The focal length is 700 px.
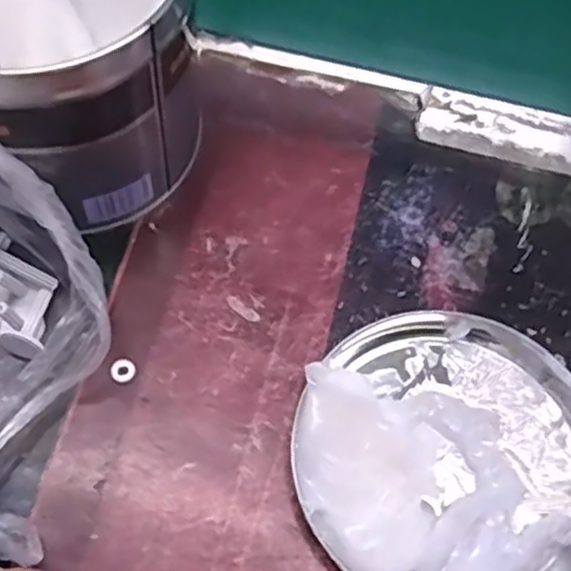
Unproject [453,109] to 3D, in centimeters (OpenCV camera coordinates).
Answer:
(8.6, -8.9, 39.3)

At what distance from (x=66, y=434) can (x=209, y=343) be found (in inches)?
2.96

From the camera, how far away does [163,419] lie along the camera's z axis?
0.974 ft

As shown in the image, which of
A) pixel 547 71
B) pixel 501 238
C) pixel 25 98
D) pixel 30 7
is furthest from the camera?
pixel 547 71

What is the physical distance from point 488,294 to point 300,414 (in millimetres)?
112

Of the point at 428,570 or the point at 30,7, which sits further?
the point at 30,7

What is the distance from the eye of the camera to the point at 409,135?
383 millimetres

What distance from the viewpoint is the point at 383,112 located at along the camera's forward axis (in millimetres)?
388

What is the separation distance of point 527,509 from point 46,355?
0.213 m

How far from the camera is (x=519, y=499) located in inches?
11.48

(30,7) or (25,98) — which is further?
(30,7)

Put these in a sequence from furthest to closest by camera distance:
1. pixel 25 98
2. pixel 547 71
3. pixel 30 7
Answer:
pixel 547 71 > pixel 30 7 > pixel 25 98

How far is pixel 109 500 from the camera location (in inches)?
10.92

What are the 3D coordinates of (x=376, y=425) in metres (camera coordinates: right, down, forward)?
(0.036, 0.056, 0.275)

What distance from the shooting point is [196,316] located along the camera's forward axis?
32.0 cm

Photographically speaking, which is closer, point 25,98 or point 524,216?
point 25,98

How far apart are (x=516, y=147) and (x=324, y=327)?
0.480 feet

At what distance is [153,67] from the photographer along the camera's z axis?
0.917ft

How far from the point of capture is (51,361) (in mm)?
290

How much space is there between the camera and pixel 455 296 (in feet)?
1.104

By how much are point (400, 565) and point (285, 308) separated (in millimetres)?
124

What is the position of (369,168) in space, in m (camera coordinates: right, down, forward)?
(0.041, -0.057, 0.370)

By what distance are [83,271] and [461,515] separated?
7.21 inches
